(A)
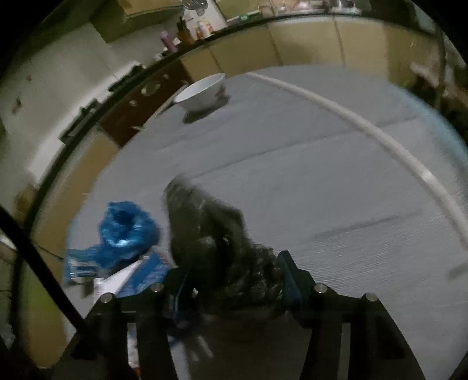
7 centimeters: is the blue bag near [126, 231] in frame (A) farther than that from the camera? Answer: Yes.
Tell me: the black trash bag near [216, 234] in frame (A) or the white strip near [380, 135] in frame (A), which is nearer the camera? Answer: black trash bag
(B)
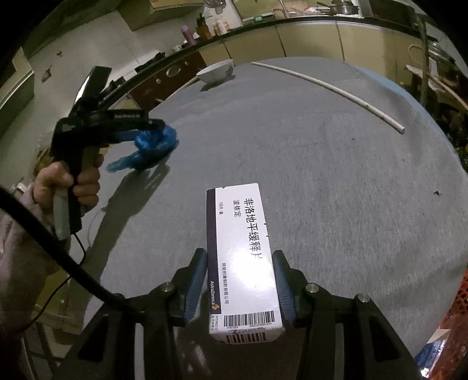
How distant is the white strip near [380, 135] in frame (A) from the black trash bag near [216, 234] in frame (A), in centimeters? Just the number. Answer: 20.8
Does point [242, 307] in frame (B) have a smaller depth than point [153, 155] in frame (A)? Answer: Yes.
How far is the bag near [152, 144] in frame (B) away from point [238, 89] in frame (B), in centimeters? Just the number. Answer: 23.7
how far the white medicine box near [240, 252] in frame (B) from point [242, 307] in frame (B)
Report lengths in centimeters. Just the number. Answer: 3.7
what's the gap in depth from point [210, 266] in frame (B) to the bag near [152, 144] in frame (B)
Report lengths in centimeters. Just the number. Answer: 14.0
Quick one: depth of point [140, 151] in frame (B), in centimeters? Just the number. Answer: 25.8
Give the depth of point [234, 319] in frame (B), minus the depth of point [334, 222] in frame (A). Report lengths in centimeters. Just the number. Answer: -3.6
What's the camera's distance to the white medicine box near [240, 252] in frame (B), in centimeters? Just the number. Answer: 11.7
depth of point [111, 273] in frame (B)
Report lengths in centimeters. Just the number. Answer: 18.3
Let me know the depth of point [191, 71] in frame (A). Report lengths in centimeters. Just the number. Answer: 79.7
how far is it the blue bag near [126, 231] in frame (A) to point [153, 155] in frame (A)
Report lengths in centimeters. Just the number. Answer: 20.6
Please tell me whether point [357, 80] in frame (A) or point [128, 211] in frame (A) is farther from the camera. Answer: point [357, 80] in frame (A)
